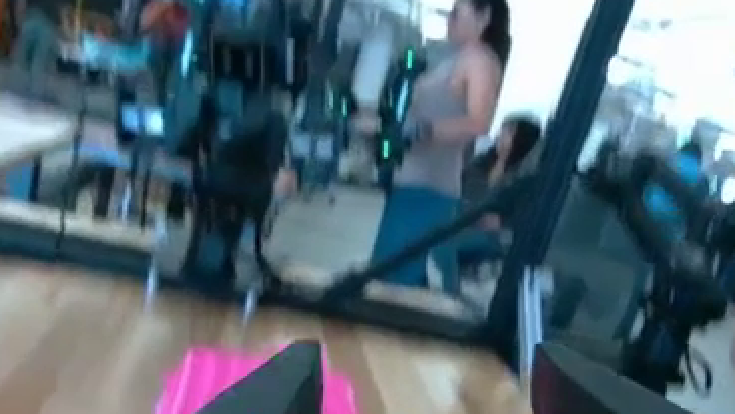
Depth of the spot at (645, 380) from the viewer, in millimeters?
859

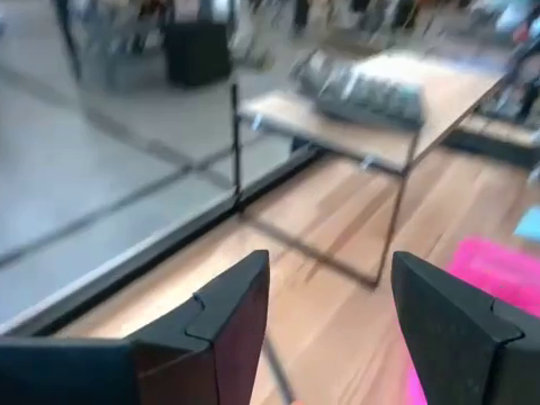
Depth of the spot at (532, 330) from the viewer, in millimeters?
58

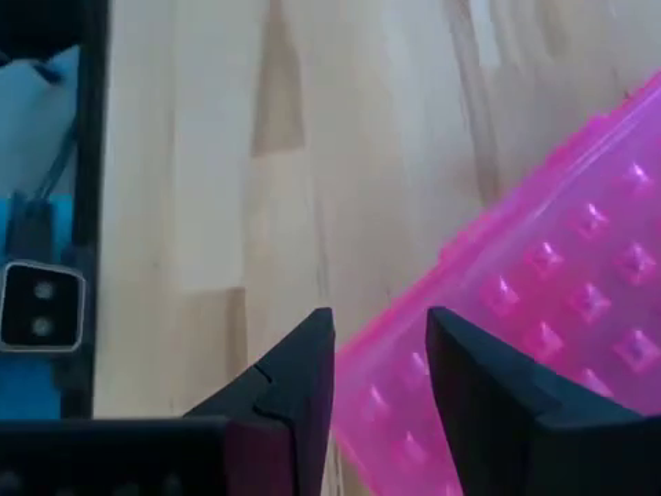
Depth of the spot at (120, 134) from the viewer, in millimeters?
278

